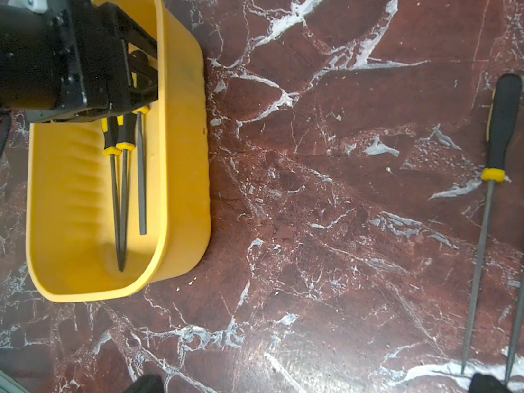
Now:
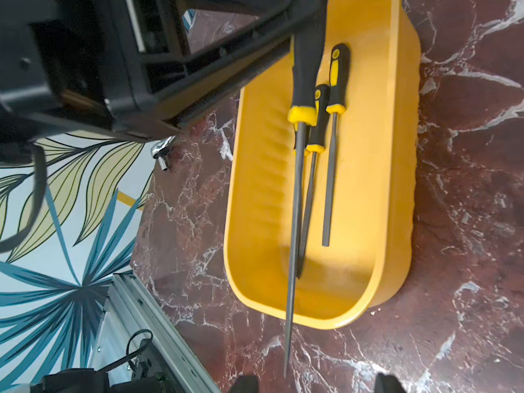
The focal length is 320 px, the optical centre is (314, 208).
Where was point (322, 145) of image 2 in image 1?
[132, 143]
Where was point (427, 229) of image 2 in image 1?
[226, 203]
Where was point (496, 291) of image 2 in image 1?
[273, 241]
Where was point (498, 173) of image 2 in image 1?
[269, 152]
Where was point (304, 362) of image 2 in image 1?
[134, 347]
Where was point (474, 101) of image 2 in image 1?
[251, 98]
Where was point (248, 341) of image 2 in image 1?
[78, 345]
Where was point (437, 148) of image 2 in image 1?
[229, 136]
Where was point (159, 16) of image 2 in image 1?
moved
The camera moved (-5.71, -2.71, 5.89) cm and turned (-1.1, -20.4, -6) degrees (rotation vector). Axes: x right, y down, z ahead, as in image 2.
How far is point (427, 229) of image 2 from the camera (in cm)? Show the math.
Match in image 1: (226, 203)
Lens distortion: small
Without the rotation = (226, 203) rotated by (1.1, 20.4, 6) degrees = (343, 194)
Shift in x = 343 - 427 = -84 px
Pixels from centre = 343 - 314 = 29 px
Depth = (focal length * move right - pixels from centre * move ahead) / shift = (320 * (-5.71) - 29 * 5.89) / (-84) = (-1827.2 - 170.81) / (-84) = -1998.01 / (-84) = 23.8 cm
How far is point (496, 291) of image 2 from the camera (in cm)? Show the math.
Match in image 1: (273, 241)
Lens distortion: small, but non-square pixels can throw off triangulation
Depth by eye ~ 20.2 cm
